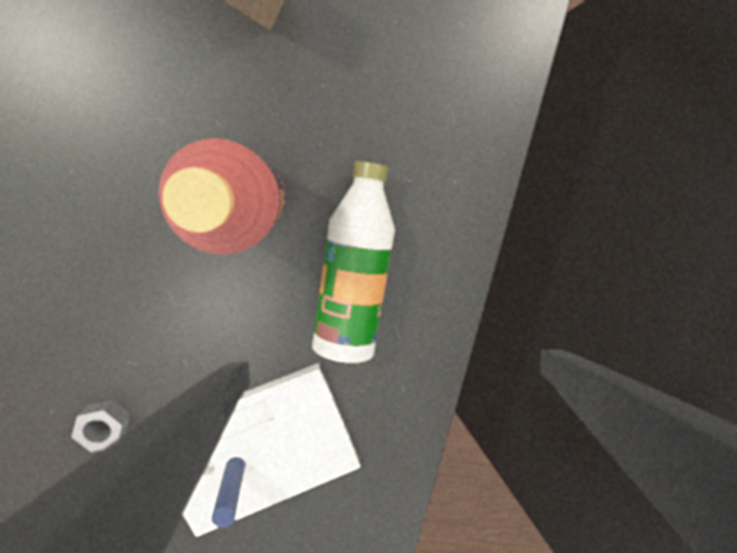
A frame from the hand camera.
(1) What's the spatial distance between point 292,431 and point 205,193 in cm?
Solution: 29.8
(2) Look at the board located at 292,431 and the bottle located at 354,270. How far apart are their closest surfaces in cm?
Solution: 3.0
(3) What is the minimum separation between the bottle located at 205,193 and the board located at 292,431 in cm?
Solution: 14.9
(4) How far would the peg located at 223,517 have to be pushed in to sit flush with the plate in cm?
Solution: 6.7
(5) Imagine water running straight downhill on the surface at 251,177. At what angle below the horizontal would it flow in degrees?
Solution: 59
